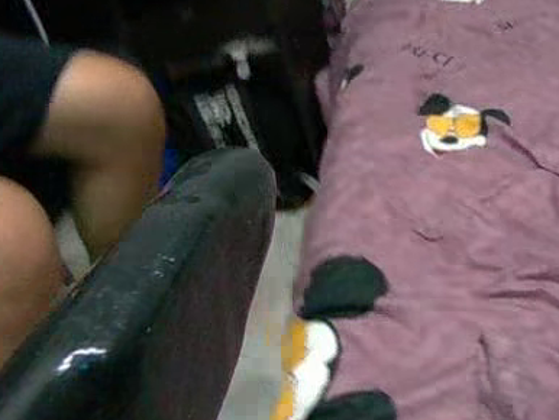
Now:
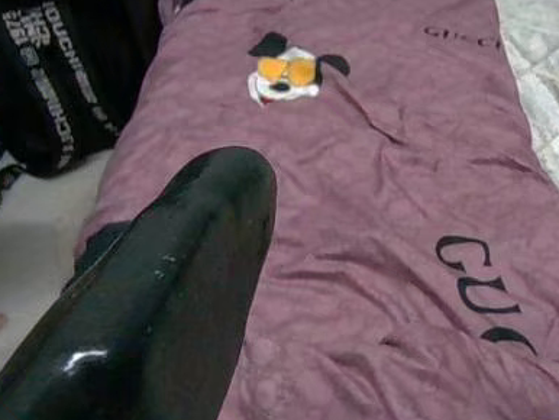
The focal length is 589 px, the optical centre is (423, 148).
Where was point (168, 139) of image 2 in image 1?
[363, 188]
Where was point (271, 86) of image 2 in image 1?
[441, 139]
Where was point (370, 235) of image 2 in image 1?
out of view
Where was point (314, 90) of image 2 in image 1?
[481, 140]
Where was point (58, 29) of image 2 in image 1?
[237, 108]
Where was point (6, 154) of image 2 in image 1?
hidden
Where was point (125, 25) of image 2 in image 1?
[290, 101]
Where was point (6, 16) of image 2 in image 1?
[198, 101]
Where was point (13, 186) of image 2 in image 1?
hidden
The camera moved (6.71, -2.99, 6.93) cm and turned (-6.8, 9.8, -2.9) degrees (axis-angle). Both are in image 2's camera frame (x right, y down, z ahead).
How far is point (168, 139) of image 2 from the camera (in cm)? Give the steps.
In image 1: (363, 188)
Lens distortion: small
Without the rotation = (363, 188) rotated by (6.8, -9.8, 2.9) degrees = (258, 112)
Shift in x = 258 - 168 = 90 px
Pixels from centre = 258 - 423 = -165 px
Depth = (focal length * move right - pixels from centre * move ahead) / shift = (589 * 6.71 - (-165) * 6.93) / 90 = (3952.19 - (-1143.45)) / 90 = 5095.64 / 90 = 56.6 cm
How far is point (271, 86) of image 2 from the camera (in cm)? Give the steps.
In image 1: (441, 139)
Lens distortion: small
Without the rotation = (441, 139) rotated by (6.8, -9.8, 2.9) degrees = (342, 66)
Shift in x = 342 - 271 = 71 px
Pixels from centre = 342 - 423 = -81 px
Depth = (focal length * move right - pixels from centre * move ahead) / shift = (589 * 6.71 - (-81) * 6.93) / 71 = (3952.19 - (-561.33)) / 71 = 4513.52 / 71 = 63.6 cm
